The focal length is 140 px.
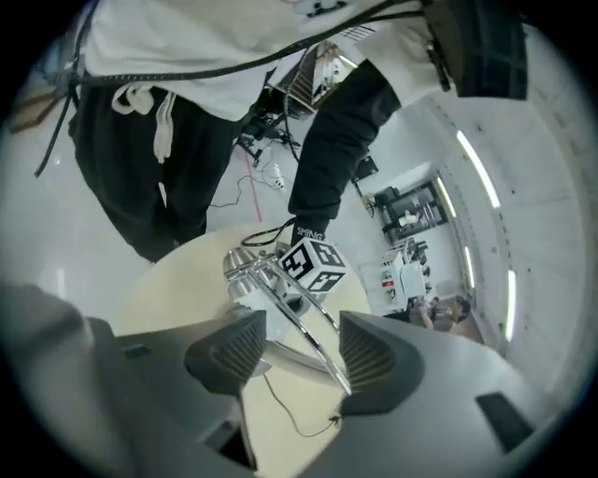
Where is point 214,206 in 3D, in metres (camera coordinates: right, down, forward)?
(-0.768, -0.305, 1.118)

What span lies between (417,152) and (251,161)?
4.059m

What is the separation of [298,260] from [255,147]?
2.068 m

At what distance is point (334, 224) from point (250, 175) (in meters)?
1.542

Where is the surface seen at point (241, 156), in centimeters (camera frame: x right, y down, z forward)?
(-72.0, -102.6, 148.2)

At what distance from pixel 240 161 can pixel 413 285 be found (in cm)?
242.0

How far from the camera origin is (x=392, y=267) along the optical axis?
4.653 feet

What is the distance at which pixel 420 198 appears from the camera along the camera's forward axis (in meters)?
4.470

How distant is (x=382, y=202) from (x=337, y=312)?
15.028 feet

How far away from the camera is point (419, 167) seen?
286.7cm

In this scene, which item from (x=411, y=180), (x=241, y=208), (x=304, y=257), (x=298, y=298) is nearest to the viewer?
(x=304, y=257)

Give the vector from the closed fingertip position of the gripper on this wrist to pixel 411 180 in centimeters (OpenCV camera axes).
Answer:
(360.1, -202.9, 359.8)

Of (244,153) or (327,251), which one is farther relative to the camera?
(244,153)

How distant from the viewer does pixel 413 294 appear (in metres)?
1.283

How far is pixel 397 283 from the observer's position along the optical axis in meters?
1.364

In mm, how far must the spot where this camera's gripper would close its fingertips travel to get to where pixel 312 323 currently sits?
368

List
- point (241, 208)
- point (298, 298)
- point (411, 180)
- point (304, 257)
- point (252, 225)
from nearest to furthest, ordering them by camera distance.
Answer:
point (304, 257)
point (298, 298)
point (252, 225)
point (241, 208)
point (411, 180)

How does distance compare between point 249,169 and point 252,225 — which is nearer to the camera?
point 252,225

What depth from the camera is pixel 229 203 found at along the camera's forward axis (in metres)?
1.223

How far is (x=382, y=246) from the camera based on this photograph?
12.830ft

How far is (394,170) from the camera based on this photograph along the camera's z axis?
323.7 cm

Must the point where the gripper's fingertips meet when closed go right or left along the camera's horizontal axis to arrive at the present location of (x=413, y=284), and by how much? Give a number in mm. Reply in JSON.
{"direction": "right", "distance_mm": 1252}

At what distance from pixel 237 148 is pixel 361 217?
305.5 cm

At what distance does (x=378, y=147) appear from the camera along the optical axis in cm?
330.3

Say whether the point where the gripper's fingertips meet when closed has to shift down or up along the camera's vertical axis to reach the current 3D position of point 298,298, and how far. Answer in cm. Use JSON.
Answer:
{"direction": "down", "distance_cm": 5.2}

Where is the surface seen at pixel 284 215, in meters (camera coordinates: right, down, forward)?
(-0.194, -0.302, 1.617)
